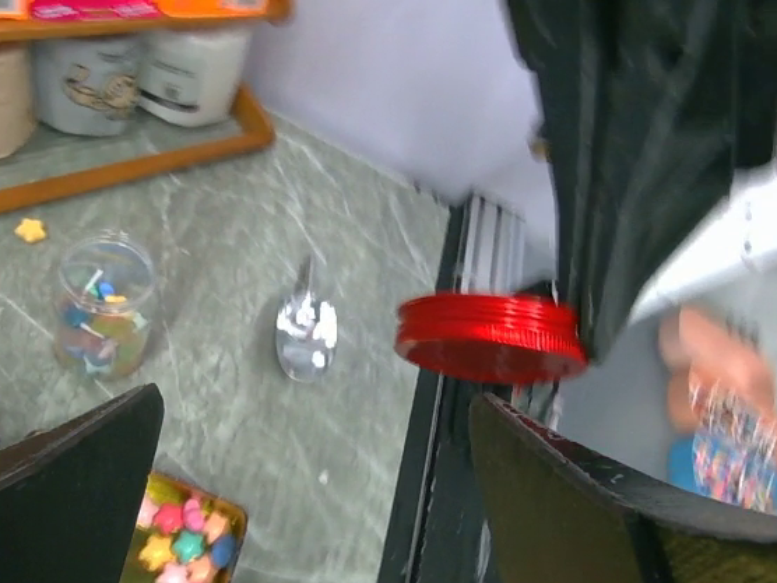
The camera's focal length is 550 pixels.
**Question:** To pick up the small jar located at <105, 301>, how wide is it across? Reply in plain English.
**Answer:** The small jar located at <105, 301>: about 0.074m.

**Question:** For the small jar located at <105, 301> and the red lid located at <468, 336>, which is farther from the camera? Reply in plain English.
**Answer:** It's the small jar.

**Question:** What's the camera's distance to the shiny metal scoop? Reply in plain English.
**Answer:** That's 0.572m.

